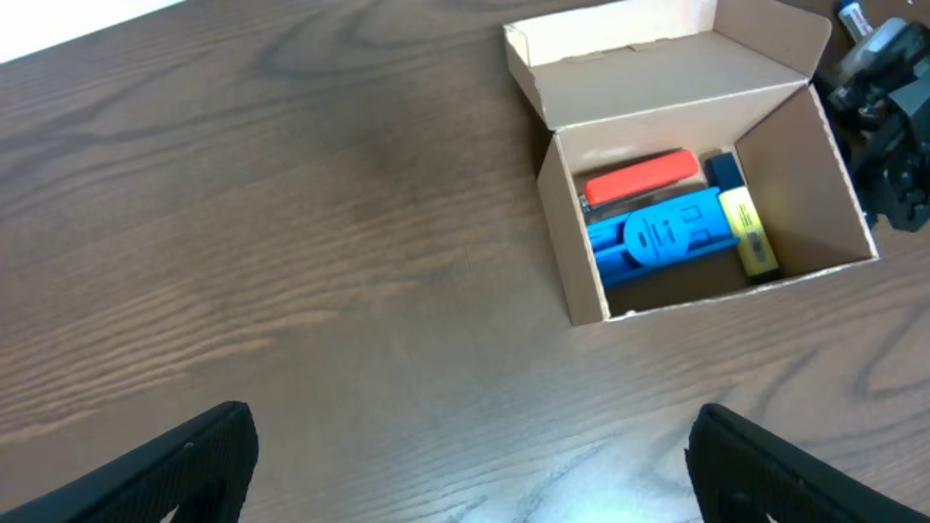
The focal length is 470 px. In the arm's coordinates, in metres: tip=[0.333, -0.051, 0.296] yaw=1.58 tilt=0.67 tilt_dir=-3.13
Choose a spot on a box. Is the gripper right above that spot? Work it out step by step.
Box: at (576, 243)
Spot straight below the gripper: (466, 380)
Error right in the image: about 0.077 m
Error up in the image: about 0.097 m
Image right, in the arm's axes = (cos(yaw), sin(yaw)) = (cos(1.58), sin(1.58)) = (-0.009, 1.000)
Image up, in the arm's axes = (-sin(yaw), cos(yaw)) = (-1.000, -0.009)
Move = error right * image right + error up * image up = 0.077 * (-0.009, 1.000) + 0.097 * (-1.000, -0.009) = (-0.098, 0.076) m
Goal = tip + move = (0.333, -0.051) + (-0.098, 0.076) = (0.235, 0.025) m
Distance to move = sqrt((-0.098)^2 + 0.076^2) = 0.124 m
Lined up (within 0.02 m)? 0.124 >= 0.02, so no
